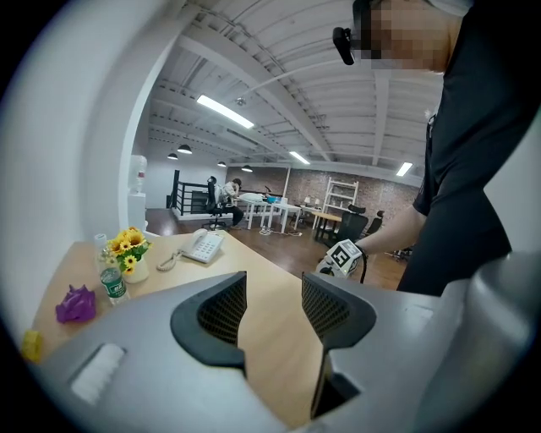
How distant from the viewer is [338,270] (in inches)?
13.99

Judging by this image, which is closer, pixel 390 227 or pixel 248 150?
pixel 390 227

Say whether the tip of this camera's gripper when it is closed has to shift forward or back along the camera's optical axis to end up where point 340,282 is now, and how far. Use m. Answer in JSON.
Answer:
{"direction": "back", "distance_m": 0.041}

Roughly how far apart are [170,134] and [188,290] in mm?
6089

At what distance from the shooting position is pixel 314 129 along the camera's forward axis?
2777 millimetres

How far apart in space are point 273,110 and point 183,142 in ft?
12.840

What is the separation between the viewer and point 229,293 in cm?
7.0

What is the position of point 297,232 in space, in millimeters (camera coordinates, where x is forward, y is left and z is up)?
(4054, -855, -597)

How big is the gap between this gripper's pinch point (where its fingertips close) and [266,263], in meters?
0.593

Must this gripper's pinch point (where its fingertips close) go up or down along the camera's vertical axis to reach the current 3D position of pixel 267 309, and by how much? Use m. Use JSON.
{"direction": "down", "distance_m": 0.274}

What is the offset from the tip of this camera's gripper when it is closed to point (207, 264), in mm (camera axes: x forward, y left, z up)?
(432, 309, -185)

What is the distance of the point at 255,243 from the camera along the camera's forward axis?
268.9 cm

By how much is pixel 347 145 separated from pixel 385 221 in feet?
9.388

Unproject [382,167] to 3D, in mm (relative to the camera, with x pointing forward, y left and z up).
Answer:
(3459, -3843, 1621)

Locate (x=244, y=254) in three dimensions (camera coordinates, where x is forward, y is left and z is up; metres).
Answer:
(0.700, 0.153, -0.236)

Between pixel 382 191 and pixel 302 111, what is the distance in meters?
3.770

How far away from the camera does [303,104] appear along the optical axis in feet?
6.774

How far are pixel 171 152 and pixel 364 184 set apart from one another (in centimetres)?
730.2

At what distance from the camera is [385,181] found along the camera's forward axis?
353.5 centimetres

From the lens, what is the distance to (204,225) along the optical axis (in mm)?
2838

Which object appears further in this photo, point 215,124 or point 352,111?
point 215,124

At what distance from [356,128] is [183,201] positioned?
451.2 cm

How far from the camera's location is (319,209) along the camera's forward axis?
15.522 feet

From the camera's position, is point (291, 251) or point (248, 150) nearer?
point (291, 251)

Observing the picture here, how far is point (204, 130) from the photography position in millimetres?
3880

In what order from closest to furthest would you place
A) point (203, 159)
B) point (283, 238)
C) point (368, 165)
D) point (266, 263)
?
point (266, 263), point (283, 238), point (368, 165), point (203, 159)

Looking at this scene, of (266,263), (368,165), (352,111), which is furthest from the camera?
(368,165)
